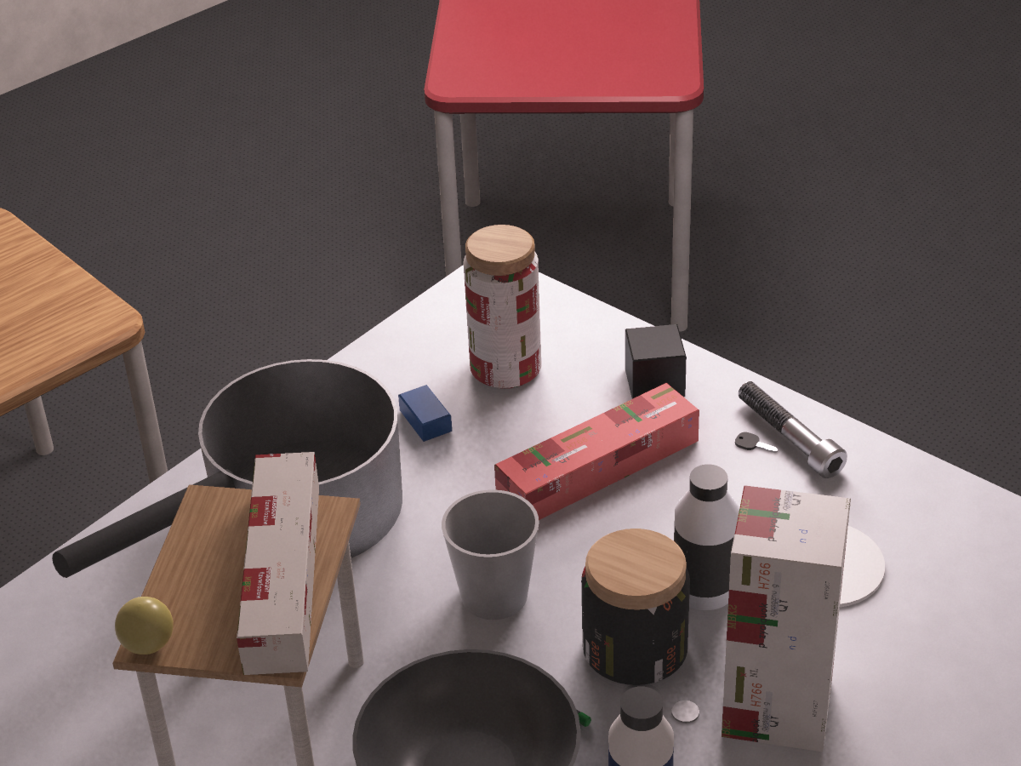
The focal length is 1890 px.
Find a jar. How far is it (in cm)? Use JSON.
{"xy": [635, 607], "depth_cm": 143.4}
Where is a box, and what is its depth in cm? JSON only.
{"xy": [601, 450], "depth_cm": 165.3}
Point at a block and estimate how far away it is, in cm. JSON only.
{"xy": [424, 413], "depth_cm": 172.7}
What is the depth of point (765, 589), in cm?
133.8
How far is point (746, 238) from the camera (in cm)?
342.0
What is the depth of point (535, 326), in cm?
175.3
